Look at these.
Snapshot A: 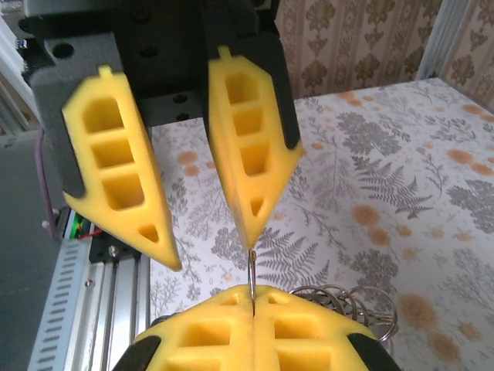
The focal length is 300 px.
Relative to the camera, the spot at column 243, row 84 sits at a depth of 10.6 centimetres.
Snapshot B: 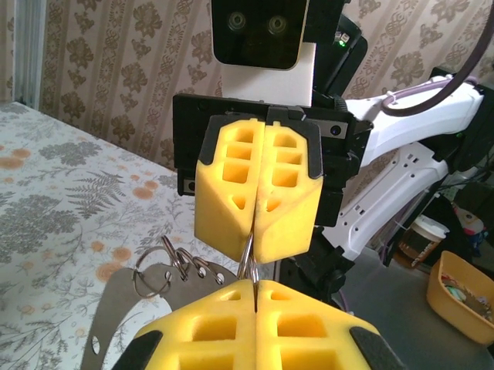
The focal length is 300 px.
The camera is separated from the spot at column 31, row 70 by 74.1 centimetres.
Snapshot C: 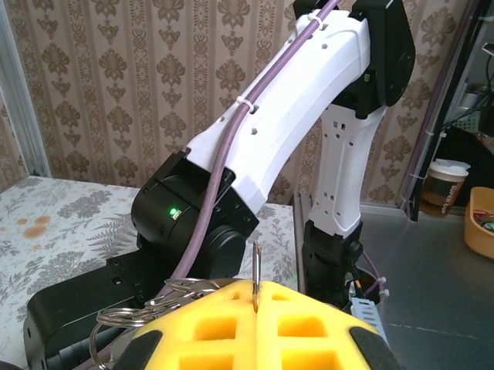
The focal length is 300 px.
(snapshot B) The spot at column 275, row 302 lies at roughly 7.6 centimetres from the camera.
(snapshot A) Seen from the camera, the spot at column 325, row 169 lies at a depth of 52.9 centimetres.
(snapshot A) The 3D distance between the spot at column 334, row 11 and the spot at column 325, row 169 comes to 38.1 centimetres.
